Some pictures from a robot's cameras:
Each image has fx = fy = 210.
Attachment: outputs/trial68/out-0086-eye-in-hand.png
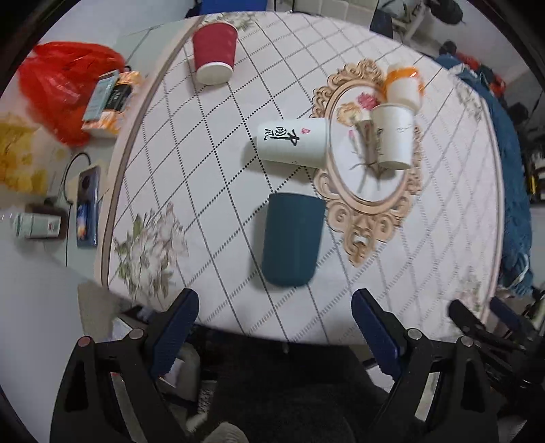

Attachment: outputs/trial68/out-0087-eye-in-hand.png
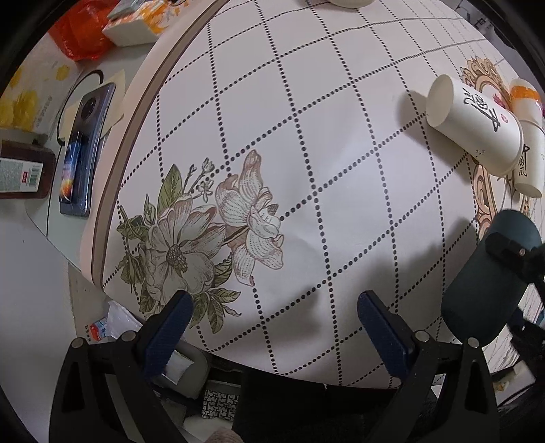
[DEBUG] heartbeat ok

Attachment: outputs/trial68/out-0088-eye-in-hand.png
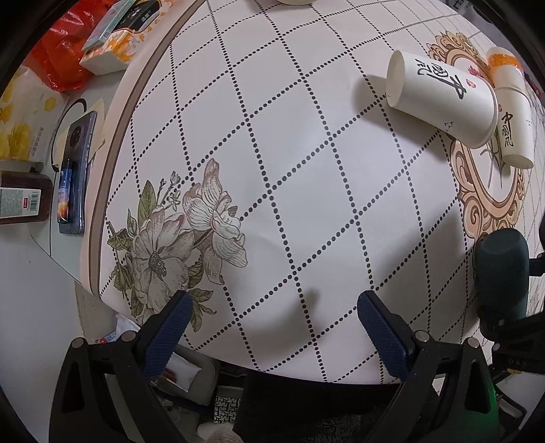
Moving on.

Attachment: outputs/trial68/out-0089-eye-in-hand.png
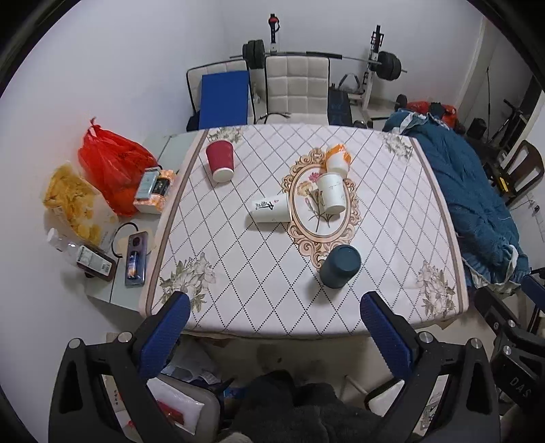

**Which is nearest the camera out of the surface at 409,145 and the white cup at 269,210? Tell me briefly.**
The white cup at 269,210.

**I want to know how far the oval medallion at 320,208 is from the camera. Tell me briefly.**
53.2 centimeters or so.

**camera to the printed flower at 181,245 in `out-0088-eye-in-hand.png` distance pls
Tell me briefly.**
It's about 16.2 centimeters away.

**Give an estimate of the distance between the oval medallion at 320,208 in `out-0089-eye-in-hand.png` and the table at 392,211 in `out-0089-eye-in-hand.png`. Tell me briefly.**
~21.0 centimeters

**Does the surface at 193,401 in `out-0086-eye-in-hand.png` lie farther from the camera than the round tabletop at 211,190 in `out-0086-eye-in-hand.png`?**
yep

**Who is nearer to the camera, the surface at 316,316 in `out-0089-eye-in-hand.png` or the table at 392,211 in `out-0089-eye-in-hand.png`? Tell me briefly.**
The surface at 316,316 in `out-0089-eye-in-hand.png` is nearer the lens.

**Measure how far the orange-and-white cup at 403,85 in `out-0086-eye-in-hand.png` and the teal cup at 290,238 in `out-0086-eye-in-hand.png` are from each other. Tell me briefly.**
Best guess: 31.3 centimeters.

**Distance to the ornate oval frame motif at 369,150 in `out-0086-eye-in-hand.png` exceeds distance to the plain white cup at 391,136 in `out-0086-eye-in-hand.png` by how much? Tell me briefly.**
Roughly 5.2 centimeters.

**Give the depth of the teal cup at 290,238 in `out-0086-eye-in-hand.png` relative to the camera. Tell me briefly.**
22.5 centimeters or so.

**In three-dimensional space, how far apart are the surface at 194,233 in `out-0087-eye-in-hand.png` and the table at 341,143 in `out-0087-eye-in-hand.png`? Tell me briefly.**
My estimate is 13.0 centimeters.

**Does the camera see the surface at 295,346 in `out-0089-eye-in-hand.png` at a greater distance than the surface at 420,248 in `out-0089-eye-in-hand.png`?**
yep

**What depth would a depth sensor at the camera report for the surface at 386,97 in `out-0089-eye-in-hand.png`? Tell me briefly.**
It's about 190.3 centimeters away.

